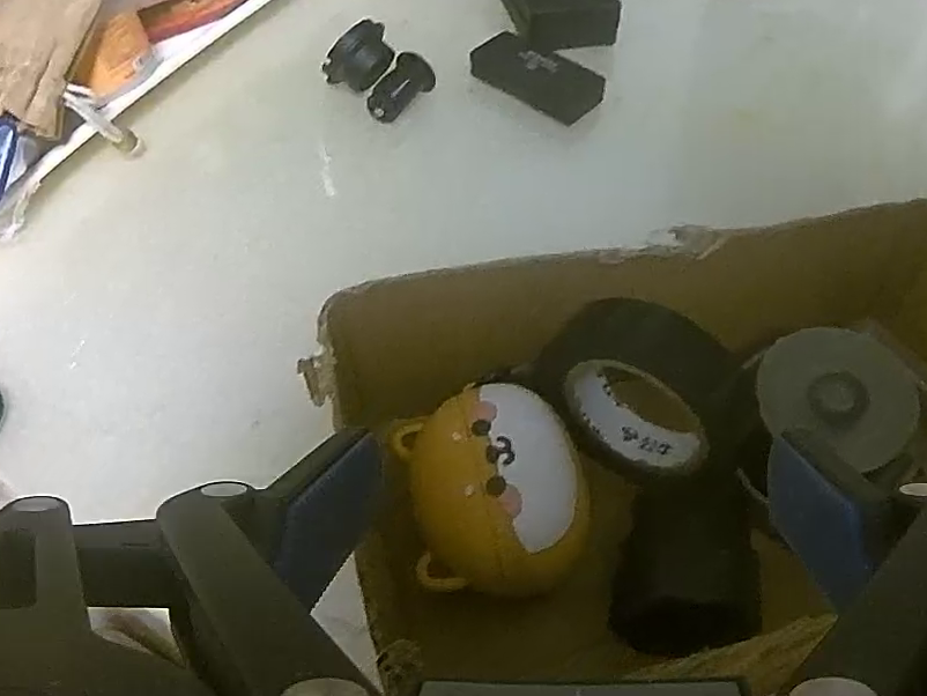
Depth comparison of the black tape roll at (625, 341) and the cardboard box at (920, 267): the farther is the cardboard box.
